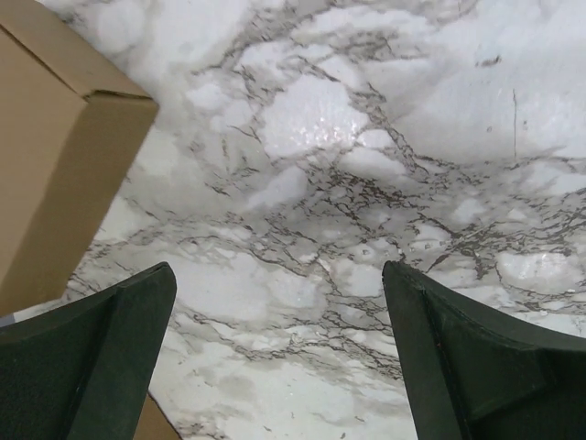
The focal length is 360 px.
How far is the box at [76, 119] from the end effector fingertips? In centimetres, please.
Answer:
approx. 12.3cm
